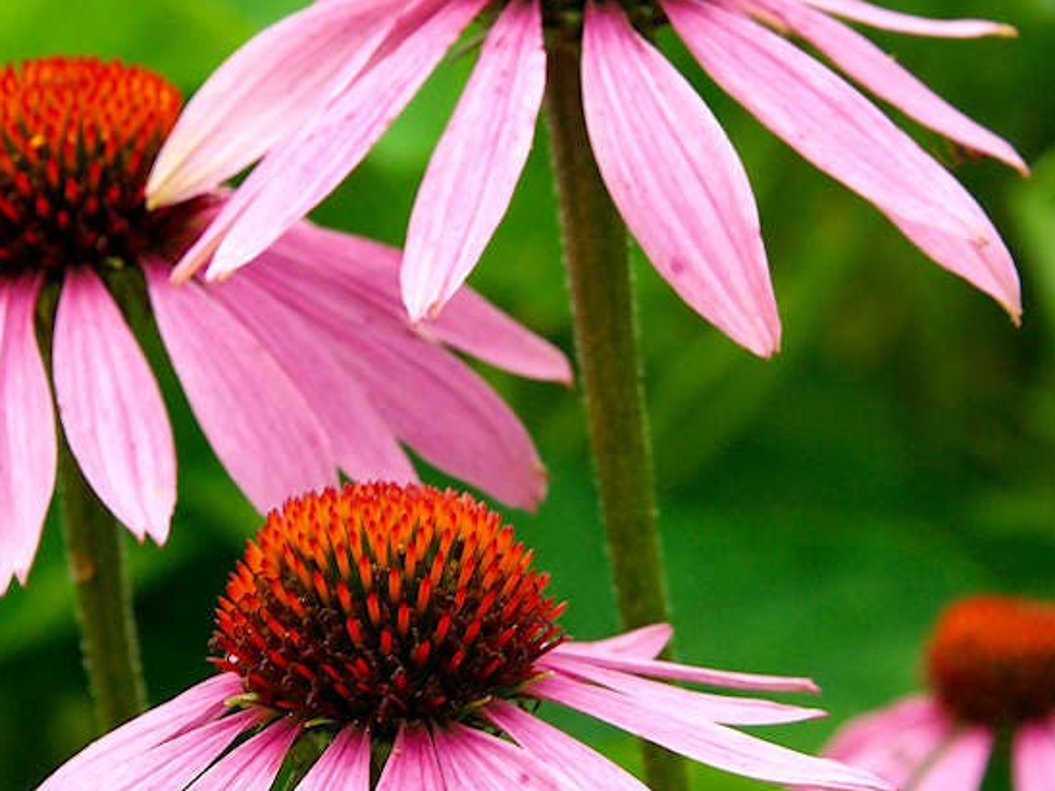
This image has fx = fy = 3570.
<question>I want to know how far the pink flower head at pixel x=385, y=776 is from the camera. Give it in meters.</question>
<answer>Around 0.318 meters.</answer>
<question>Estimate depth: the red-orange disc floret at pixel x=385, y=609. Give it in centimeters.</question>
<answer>It's roughly 33.6 centimeters from the lens.</answer>
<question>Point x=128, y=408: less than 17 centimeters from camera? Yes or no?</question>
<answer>No</answer>
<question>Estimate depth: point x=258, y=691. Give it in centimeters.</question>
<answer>The camera is 33.4 centimeters from point x=258, y=691.</answer>
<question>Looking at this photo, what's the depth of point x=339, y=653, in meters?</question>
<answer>About 0.333 meters from the camera.</answer>
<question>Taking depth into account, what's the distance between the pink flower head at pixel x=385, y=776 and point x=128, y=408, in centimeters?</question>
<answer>Straight line: 5.8 centimeters.</answer>
